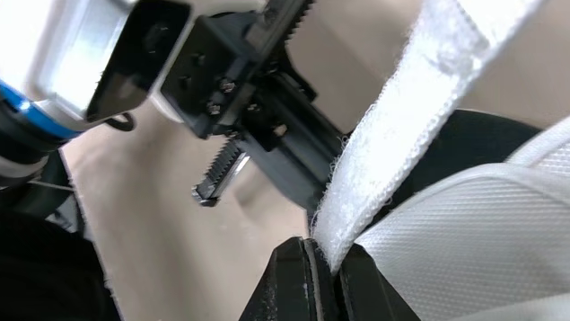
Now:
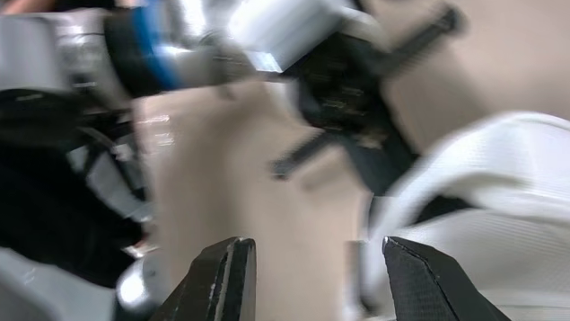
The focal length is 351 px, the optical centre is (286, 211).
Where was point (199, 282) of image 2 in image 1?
on the gripper
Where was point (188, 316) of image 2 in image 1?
on the gripper
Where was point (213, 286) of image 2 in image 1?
on the gripper
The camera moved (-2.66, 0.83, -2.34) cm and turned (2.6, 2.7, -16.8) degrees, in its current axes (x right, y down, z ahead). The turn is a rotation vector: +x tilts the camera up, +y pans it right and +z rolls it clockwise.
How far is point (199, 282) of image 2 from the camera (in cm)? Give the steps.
Match in image 1: it moves with the camera, so can't triangulate
Depth: about 7.0 cm
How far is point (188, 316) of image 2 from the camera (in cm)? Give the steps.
Match in image 1: it moves with the camera, so can't triangulate
Depth: about 6.3 cm
